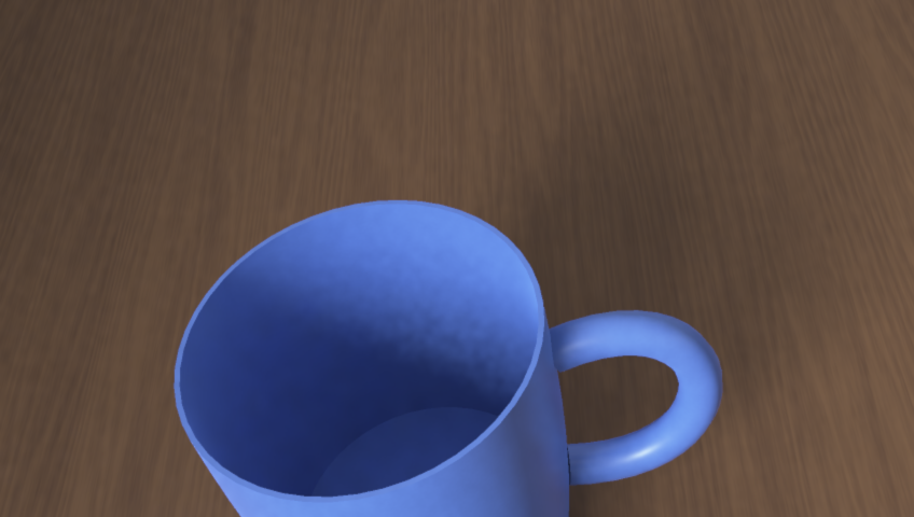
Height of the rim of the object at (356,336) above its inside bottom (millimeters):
76
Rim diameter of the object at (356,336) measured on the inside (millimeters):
78
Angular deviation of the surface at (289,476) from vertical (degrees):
6
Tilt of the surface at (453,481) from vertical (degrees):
0
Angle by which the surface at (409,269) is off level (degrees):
88
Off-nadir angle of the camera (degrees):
44
